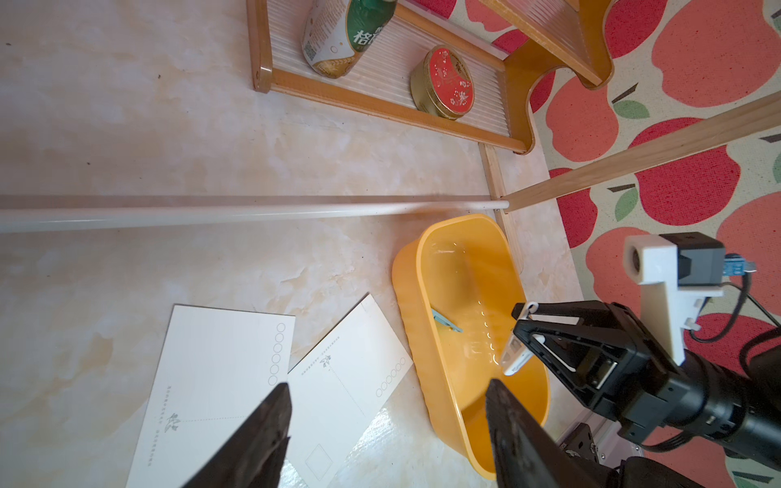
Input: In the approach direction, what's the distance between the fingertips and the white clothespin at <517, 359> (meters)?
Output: Roughly 0.112 meters ahead of the tips.
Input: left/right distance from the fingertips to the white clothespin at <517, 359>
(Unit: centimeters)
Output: 11.9 centimeters right to line up with the white clothespin at <517, 359>.
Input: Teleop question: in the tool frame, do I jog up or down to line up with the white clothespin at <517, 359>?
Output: In gripper coordinates, the vertical direction toward the white clothespin at <517, 359> is down.
